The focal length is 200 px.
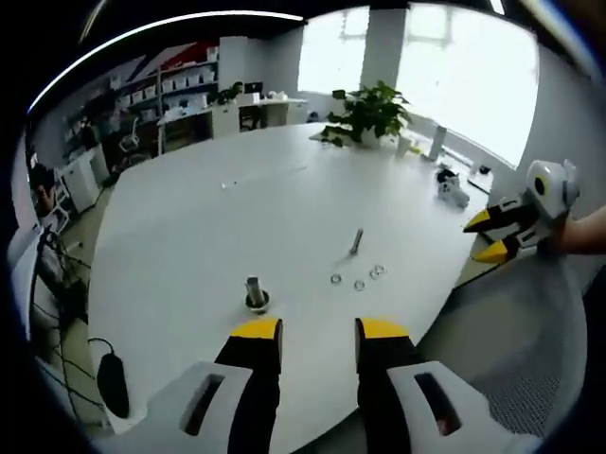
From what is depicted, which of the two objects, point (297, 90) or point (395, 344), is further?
point (297, 90)

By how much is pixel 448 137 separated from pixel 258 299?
8.634 ft

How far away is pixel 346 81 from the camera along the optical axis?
261.6 cm

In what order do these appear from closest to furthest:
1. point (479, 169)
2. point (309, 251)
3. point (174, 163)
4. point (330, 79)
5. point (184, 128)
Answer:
point (309, 251)
point (174, 163)
point (479, 169)
point (330, 79)
point (184, 128)

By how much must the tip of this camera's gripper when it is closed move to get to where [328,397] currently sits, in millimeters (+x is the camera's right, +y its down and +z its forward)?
(19, 160, 65)

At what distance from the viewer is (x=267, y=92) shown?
3980mm

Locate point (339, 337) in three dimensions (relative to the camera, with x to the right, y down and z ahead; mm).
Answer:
(35, 151, 258)

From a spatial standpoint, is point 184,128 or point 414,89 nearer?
point 414,89

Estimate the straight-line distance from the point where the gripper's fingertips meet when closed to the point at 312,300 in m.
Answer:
0.186

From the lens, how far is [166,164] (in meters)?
0.665

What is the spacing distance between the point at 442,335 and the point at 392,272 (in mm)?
155

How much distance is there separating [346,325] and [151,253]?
1.341 ft

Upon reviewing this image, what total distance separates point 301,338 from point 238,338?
7.85 inches

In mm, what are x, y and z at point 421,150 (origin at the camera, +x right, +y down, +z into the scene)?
(663, -502, 1043)

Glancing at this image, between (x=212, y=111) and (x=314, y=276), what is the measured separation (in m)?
2.754

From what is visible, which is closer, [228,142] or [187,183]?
[187,183]

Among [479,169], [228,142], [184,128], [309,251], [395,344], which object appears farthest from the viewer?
[184,128]

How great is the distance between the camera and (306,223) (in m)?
0.437

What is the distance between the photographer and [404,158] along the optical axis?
89.7cm

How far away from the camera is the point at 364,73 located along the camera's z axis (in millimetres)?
2241

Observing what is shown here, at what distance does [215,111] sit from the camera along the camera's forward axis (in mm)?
2078

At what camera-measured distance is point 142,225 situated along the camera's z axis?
1.243 feet

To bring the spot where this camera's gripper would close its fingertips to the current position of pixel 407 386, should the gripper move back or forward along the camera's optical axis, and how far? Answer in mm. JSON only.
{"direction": "back", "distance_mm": 78}

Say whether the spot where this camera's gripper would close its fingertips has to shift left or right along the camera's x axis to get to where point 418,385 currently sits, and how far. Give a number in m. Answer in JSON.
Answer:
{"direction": "right", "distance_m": 0.037}

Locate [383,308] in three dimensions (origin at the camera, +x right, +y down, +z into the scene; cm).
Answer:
(11.1, 12.5, 29.6)

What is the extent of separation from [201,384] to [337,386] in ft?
0.751

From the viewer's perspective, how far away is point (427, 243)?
0.425 m
